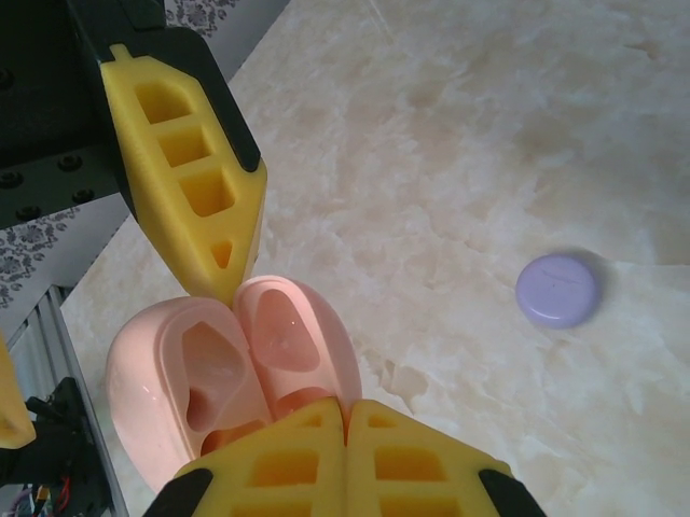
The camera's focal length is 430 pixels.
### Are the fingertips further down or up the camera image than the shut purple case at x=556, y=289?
down

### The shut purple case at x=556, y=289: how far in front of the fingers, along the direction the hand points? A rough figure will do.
16cm

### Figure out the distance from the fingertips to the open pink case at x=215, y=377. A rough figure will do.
3cm

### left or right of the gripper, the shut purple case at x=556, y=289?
right

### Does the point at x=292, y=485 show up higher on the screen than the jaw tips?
no

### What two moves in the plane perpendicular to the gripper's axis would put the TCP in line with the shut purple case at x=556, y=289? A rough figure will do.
13cm to the right and 6cm down

